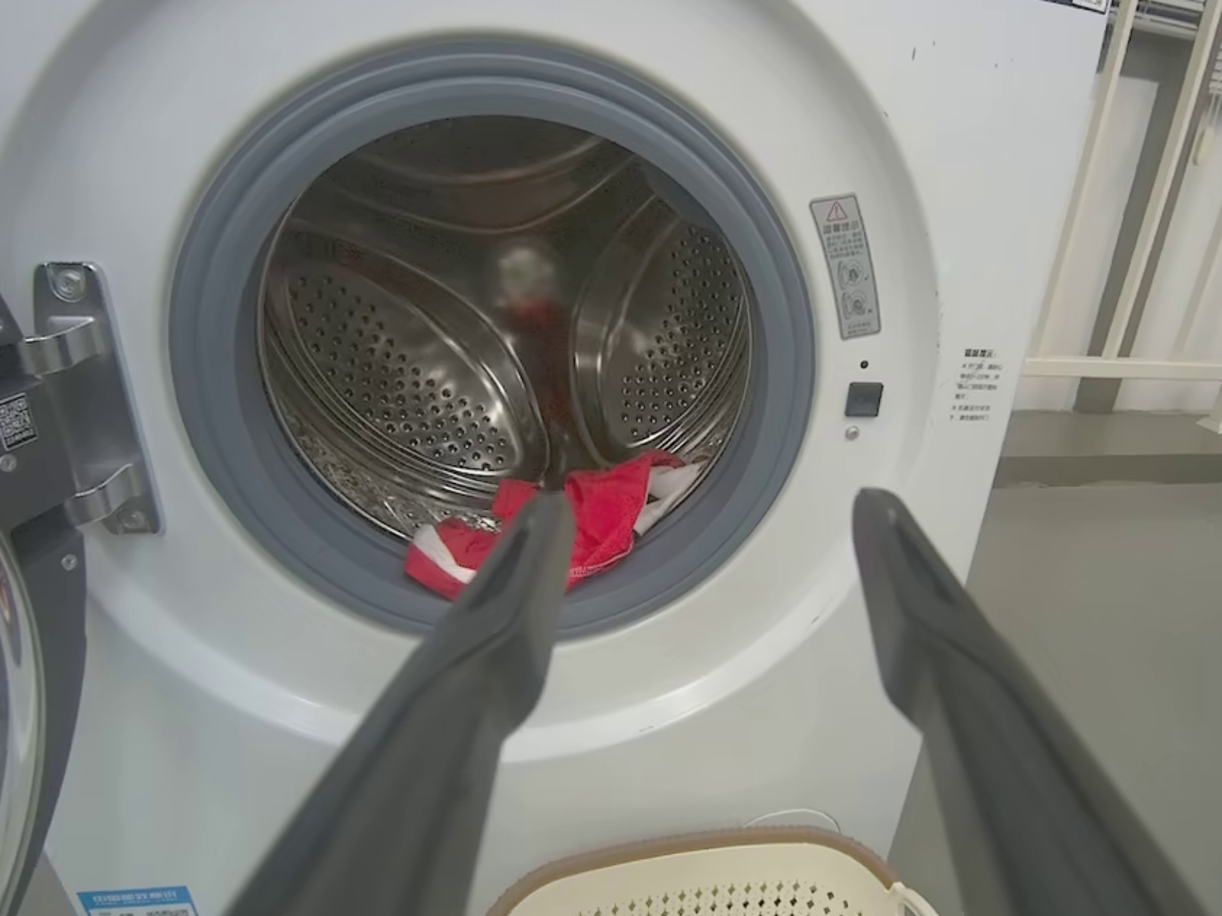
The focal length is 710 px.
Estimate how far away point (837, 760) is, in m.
0.548
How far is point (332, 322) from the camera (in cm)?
71.1
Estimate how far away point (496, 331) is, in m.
0.741
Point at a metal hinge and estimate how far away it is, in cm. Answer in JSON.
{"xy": [67, 357], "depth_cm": 31.1}
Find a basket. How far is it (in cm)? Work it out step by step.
Pixel: (744, 881)
Opposite edges: (522, 881), (898, 881)
Size in the image = 898 − 522 = 376 px
Physical size ≈ 26.4 cm
Distance from the camera = focal length × physical size / size in the image = 710 × 26.4 / 376 = 49.9 cm
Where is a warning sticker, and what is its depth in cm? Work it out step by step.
Pixel: (834, 212)
Opposite edges: (833, 197), (865, 336)
Size in the image = √((865 − 833)² + (336 − 197)²) = 143 px
Physical size ≈ 8.3 cm
Distance from the camera = focal length × physical size / size in the image = 710 × 8.3 / 143 = 41.2 cm
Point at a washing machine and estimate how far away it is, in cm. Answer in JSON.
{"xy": [351, 205], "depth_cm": 66.5}
